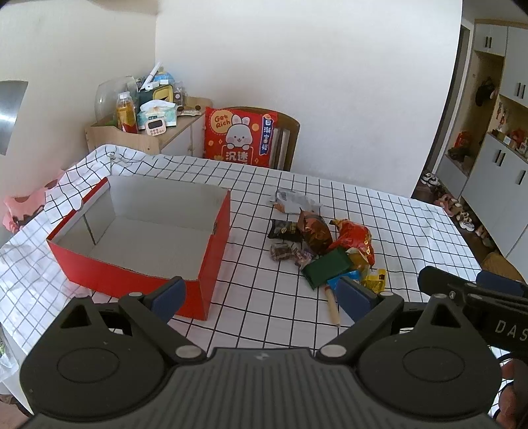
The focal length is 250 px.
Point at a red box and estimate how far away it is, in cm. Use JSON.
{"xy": [136, 233], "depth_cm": 48.0}
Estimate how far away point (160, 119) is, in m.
0.824
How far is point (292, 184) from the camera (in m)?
0.693
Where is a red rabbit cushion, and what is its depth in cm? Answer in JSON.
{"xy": [237, 136], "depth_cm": 116.1}
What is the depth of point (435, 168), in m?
2.635
